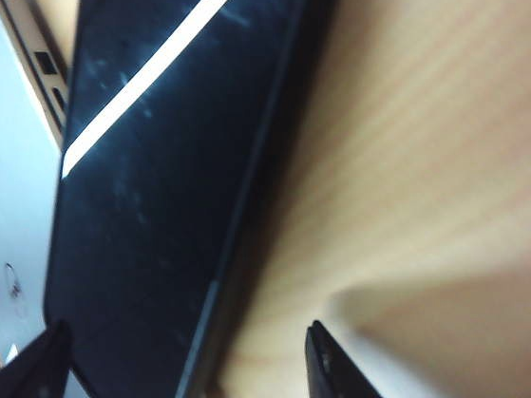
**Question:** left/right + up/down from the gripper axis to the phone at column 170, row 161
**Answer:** Move 8 mm to the left and 24 mm up.

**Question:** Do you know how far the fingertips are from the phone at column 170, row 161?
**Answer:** I'd put it at 44 mm.

